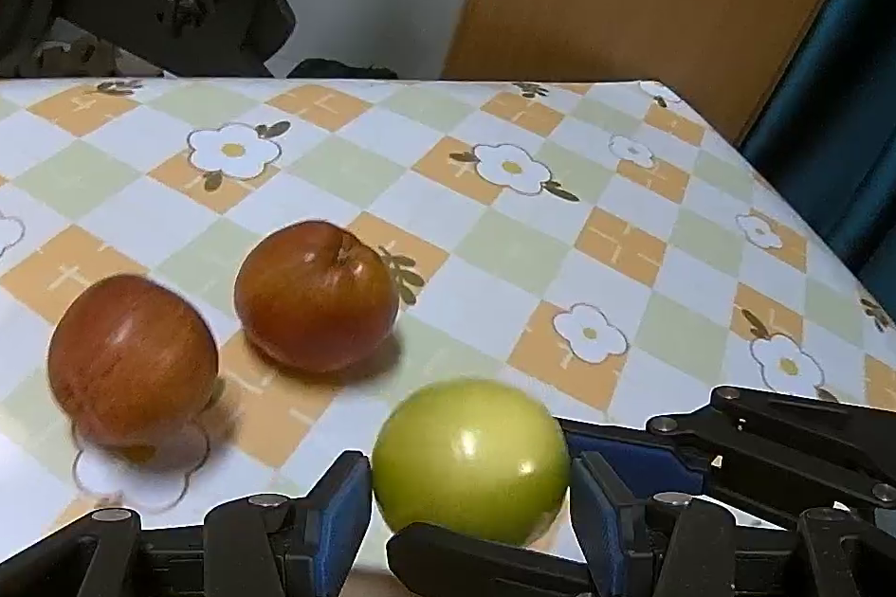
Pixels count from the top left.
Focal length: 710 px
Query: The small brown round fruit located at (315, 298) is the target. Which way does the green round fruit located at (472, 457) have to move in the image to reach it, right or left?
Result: Left.
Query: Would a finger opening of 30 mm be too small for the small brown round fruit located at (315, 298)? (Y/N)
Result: Y.
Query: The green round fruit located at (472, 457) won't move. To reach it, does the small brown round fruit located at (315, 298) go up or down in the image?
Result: Down.
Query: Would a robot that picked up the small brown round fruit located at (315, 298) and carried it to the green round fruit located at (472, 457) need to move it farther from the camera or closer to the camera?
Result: Closer.
